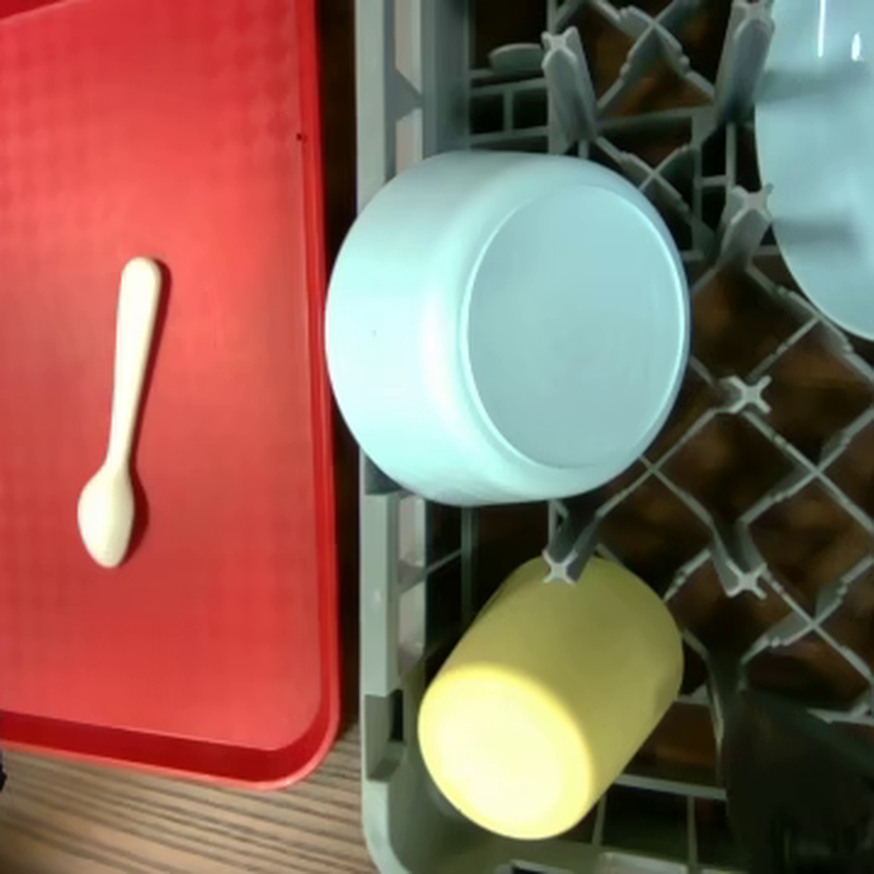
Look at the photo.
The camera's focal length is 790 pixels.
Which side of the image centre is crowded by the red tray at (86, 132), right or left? left
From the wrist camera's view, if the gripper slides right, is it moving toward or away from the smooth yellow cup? toward
